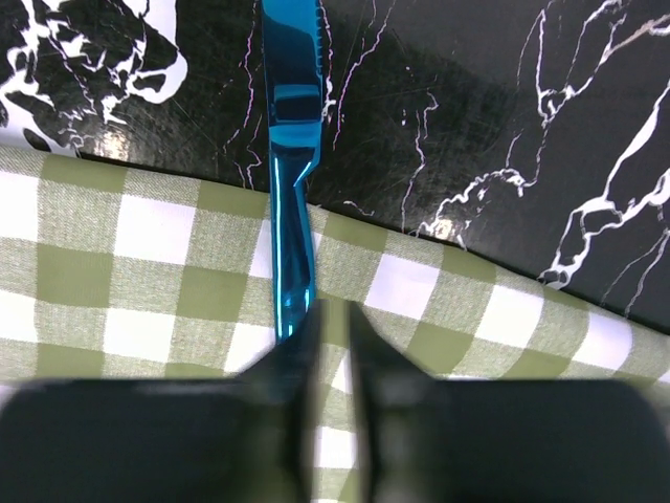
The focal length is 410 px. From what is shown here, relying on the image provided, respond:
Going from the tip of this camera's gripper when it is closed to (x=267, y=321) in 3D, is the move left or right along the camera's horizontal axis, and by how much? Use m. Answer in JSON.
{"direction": "left", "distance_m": 0.029}

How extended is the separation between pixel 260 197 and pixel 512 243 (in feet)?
0.37

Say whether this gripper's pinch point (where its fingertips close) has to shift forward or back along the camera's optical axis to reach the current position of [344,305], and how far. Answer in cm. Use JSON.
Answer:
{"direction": "forward", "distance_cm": 2.5}

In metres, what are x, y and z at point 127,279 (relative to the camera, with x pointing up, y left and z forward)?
(-0.009, 0.082, 0.157)

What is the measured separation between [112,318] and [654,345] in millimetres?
242

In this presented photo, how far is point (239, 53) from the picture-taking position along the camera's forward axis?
5.60 inches

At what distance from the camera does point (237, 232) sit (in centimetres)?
15.8

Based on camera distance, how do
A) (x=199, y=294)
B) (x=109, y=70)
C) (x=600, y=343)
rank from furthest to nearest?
(x=600, y=343)
(x=199, y=294)
(x=109, y=70)

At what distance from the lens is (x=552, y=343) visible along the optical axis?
183 millimetres

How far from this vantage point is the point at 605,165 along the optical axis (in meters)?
0.18

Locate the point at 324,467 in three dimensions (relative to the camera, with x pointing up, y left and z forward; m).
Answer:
(-0.109, 0.008, 0.209)

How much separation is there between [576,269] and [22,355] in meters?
0.25

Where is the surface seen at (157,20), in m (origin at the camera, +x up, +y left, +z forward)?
(0.079, 0.061, 0.135)

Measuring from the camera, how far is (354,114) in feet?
0.51

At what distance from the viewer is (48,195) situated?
13.8cm

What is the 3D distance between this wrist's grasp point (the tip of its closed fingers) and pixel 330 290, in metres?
0.02

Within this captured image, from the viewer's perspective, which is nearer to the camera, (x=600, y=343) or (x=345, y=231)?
(x=345, y=231)

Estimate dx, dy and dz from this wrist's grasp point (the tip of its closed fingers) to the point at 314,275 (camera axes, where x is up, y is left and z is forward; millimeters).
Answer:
(12, 8, 17)

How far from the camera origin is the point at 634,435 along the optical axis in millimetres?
31

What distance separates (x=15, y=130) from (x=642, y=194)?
0.25 meters

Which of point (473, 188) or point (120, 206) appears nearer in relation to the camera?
point (120, 206)

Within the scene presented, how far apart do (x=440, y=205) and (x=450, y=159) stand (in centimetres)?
1.9

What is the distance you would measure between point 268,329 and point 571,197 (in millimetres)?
144

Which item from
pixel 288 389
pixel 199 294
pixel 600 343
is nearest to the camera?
pixel 288 389

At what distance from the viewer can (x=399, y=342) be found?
0.599 feet

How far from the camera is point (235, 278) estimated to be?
0.17 meters

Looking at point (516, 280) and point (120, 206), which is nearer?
point (120, 206)
